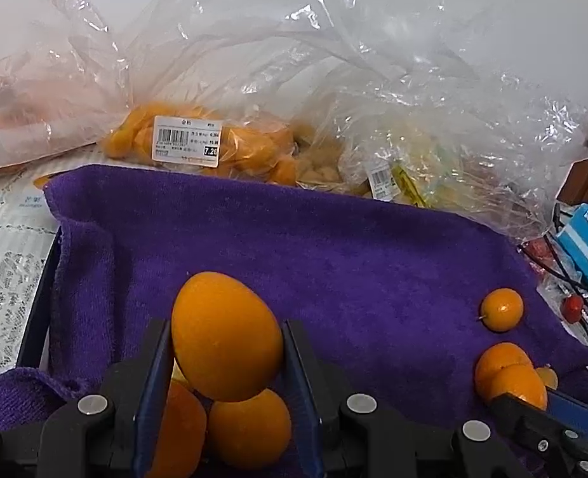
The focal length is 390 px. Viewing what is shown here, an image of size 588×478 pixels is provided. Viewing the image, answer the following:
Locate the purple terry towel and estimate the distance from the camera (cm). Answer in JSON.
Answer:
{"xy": [359, 260], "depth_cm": 27.9}

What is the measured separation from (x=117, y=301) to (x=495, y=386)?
0.21m

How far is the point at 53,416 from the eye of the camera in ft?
0.21

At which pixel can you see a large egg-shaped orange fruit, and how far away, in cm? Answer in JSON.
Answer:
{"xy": [226, 337], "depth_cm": 10.1}

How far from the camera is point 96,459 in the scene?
0.200ft

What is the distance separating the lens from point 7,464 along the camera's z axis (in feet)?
0.17

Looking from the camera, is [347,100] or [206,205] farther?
[347,100]

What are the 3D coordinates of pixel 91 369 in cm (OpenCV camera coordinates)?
(-8.3, 5.6, 14.2)

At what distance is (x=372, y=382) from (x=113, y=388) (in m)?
0.15

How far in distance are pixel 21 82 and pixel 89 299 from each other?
0.14m

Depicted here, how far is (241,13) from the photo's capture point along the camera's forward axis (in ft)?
0.48

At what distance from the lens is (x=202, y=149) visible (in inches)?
11.58

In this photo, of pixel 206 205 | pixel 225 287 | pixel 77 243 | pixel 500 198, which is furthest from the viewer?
pixel 500 198

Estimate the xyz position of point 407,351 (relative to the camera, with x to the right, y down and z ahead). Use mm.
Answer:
(71, 67, 223)

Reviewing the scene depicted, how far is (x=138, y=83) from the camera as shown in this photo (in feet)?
0.67

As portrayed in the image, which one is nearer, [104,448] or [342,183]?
[104,448]

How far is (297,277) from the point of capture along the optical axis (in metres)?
0.24

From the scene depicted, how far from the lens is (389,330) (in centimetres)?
23.4

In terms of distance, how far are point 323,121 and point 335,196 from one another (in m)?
0.07
